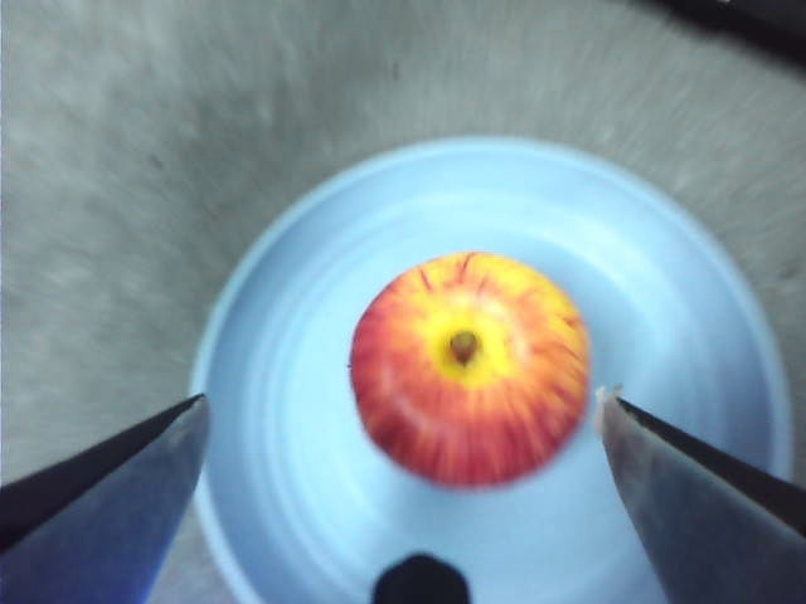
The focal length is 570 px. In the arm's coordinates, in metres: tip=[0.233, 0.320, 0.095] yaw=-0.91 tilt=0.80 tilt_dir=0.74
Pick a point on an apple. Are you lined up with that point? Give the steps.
Apple: pixel (469, 365)
Where the gripper would land if lowered vertically: (412, 409)
Error right in the image ≈ 0.014 m
Error up in the image ≈ 0.010 m
Image right, in the arm's axes = (cos(yaw), sin(yaw)) = (cos(-0.91), sin(-0.91)) = (0.614, -0.790)
Image up, in the arm's axes = (-sin(yaw), cos(yaw)) = (0.790, 0.614)
Move = error right × image right + error up × image up = 0.014 × (0.614, -0.790) + 0.010 × (0.790, 0.614) = (0.016, -0.005) m
New position = tip + move = (0.233, 0.320) + (0.016, -0.005) = (0.249, 0.315) m
Length of the move = √(0.016² + (-0.005)²) = 0.017 m
Lined up (within 0.02 m)? 0.017 < 0.02, so yes
